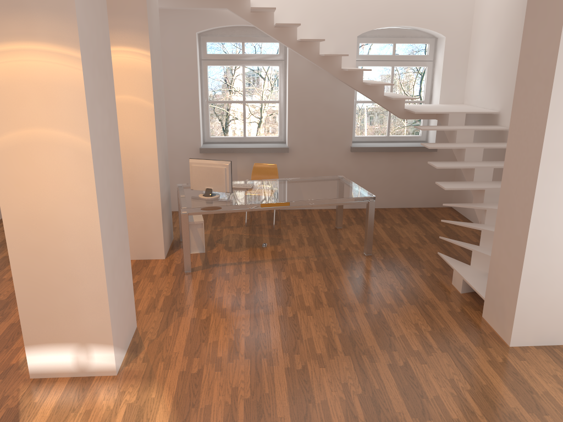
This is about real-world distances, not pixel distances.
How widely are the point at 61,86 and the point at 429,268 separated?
4.22m

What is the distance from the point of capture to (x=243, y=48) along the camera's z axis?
7.27m

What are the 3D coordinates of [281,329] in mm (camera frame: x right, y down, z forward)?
(-2, 1045, 4280)

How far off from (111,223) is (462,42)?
19.2 ft

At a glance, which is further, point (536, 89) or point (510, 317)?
point (510, 317)

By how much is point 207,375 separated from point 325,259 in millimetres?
2497

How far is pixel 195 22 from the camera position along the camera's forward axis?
681cm

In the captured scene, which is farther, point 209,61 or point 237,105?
point 237,105

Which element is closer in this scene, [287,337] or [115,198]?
[115,198]

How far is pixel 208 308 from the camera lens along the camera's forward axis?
464 cm

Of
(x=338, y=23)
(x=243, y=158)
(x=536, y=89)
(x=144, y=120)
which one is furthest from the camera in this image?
(x=243, y=158)

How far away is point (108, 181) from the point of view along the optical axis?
352 cm

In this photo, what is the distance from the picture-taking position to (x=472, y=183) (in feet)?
18.1

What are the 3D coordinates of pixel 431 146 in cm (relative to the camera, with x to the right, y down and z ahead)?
(179, -76, 580)

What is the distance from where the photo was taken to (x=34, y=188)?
3.20 metres

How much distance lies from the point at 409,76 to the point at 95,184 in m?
7.47

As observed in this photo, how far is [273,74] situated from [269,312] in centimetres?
574

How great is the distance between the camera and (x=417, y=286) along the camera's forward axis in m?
5.13

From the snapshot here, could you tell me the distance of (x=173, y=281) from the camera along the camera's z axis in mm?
5200

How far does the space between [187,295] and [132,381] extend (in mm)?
1367

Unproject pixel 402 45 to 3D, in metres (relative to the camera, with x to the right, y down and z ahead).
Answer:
(2.26, -3.09, 9.11)

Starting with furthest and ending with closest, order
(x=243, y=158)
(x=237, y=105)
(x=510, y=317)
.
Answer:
(x=237, y=105), (x=243, y=158), (x=510, y=317)

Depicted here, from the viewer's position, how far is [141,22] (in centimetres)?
500
